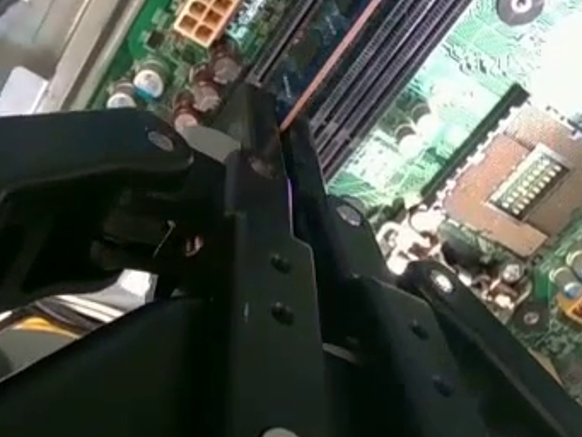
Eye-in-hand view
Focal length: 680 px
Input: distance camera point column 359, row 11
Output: Maybe 16.0 cm.
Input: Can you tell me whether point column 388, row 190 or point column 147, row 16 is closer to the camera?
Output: Point column 147, row 16 is closer to the camera.
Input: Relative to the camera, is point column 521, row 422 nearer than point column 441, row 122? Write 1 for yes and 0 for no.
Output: 1
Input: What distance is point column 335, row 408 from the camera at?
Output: About 8.3 cm from the camera.
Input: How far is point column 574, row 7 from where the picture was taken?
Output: Around 17.0 cm.
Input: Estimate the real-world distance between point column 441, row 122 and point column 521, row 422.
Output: Somewhere around 10.1 cm.
